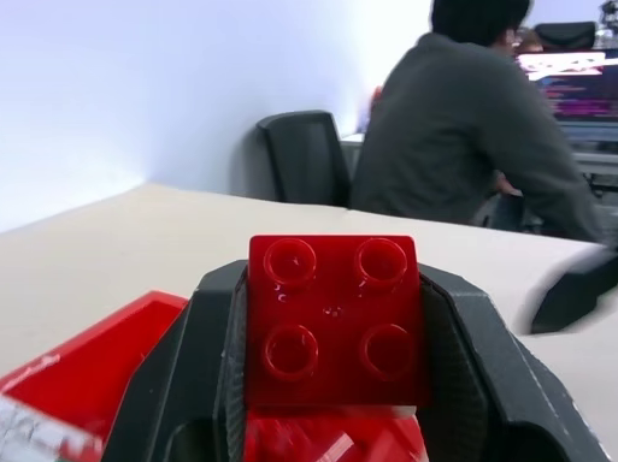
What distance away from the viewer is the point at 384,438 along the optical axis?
9.00 inches

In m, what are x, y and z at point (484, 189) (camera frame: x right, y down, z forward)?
(0.364, -0.086, 0.999)

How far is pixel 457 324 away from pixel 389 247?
0.02 m

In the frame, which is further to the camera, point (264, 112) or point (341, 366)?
point (264, 112)

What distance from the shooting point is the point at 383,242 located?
0.09m

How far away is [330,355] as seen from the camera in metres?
0.08

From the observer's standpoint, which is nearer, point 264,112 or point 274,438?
point 274,438

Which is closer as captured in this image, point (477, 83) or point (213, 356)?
point (213, 356)

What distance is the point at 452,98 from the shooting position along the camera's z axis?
914 mm

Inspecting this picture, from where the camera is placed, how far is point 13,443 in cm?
18.7

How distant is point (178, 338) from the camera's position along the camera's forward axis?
68 millimetres

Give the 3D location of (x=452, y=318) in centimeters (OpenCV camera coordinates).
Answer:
(2.2, 1.4, 7.4)

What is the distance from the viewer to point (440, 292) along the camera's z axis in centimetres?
8.2

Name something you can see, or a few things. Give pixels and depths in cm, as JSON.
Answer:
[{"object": "small red studded plastic brick", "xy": [331, 319], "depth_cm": 8.6}]

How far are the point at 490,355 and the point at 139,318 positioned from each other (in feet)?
0.85

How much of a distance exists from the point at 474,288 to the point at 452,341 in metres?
0.01

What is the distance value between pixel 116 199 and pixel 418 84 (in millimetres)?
617

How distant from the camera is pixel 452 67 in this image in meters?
0.91
